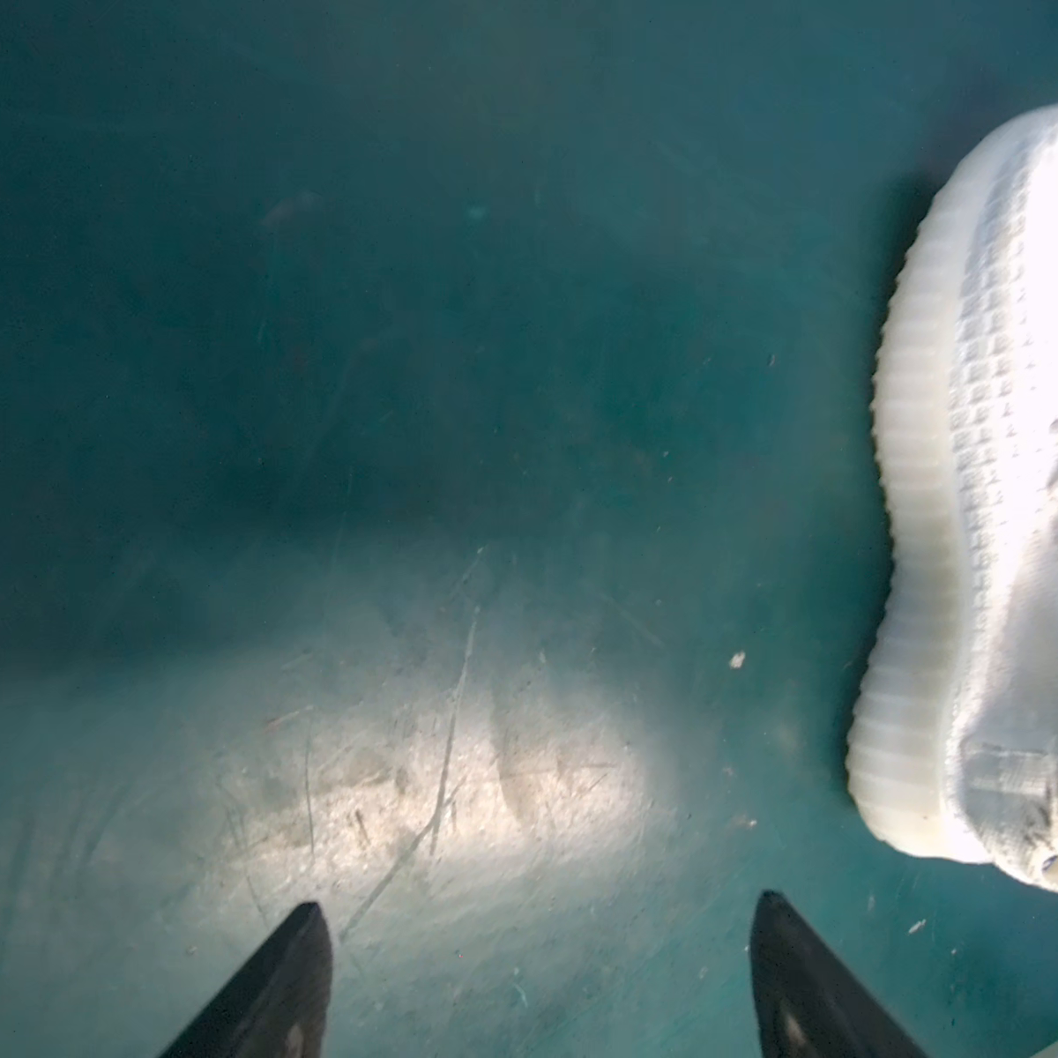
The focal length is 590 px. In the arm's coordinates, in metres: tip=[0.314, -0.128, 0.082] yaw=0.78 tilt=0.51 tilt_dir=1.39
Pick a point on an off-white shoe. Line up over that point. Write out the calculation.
Off-white shoe: pixel (1015, 762)
Where the gripper would land: (415, 730)
Error right in the picture: about 0.176 m
Error up in the picture: about -0.020 m
Picture right, in the arm's axes = (cos(yaw), sin(yaw)) = (cos(0.78), sin(0.78)) = (0.711, 0.703)
Picture up, in the arm's axes = (-sin(yaw), cos(yaw)) = (-0.703, 0.711)
Move = error right * picture right + error up * picture up = 0.176 * (0.711, 0.703) + (-0.020) * (-0.703, 0.711) = (0.139, 0.110) m
New position = tip + move = (0.314, -0.128) + (0.139, 0.110) = (0.453, -0.018) m
Length of the move = sqrt(0.139^2 + 0.110^2) = 0.177 m
Already lined up (within 0.02 m)? 0.177 >= 0.02, so no
